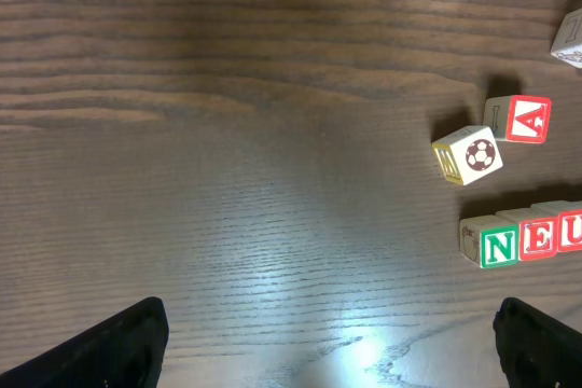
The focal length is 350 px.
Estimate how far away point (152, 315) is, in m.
0.091
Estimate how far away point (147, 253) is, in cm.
24.6
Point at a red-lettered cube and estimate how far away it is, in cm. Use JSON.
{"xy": [515, 113], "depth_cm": 23.0}
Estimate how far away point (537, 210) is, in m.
0.262
